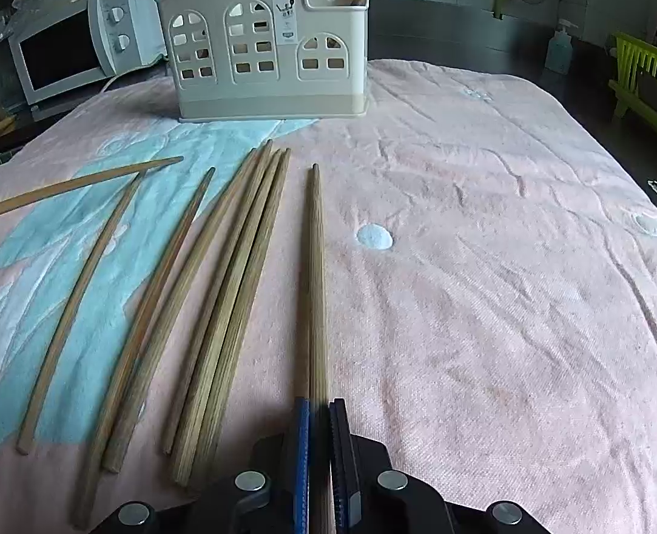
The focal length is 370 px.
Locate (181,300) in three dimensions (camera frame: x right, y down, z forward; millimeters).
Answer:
(-70, 15, 168)

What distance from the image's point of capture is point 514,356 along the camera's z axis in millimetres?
143

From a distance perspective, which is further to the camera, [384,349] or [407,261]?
[407,261]

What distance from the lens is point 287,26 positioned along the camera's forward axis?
274 mm

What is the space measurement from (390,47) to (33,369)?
1.119 metres

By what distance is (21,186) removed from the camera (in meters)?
0.298

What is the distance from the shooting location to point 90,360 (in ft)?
0.479

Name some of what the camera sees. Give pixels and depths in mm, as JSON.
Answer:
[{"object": "cream holder", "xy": [264, 45], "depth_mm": 288}, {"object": "towelled tabletop", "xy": [526, 298], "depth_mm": 166}]

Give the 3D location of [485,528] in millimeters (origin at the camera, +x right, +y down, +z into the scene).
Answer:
(34, 53, 59)

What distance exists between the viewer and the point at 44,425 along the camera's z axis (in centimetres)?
12.0

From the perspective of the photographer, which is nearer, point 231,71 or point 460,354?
point 460,354

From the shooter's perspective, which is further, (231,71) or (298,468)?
(231,71)

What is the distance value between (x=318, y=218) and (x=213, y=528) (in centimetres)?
17.1

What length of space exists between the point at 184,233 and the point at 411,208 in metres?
0.134

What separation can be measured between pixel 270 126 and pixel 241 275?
0.194 meters

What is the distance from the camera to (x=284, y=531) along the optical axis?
61mm

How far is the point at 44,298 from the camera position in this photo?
0.177 metres

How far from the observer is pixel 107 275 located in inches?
7.38
